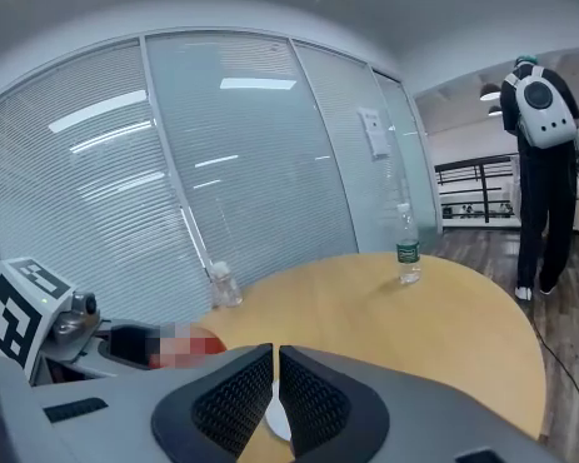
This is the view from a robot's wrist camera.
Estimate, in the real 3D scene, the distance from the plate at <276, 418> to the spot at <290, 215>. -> 1.004 metres
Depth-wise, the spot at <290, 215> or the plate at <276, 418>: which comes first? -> the plate at <276, 418>
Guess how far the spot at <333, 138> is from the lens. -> 1.349 metres
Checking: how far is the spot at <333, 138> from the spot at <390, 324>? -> 1.337 metres
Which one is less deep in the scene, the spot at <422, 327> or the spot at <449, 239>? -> the spot at <422, 327>
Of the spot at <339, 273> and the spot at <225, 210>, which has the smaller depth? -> the spot at <339, 273>
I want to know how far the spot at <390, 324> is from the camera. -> 0.370 metres
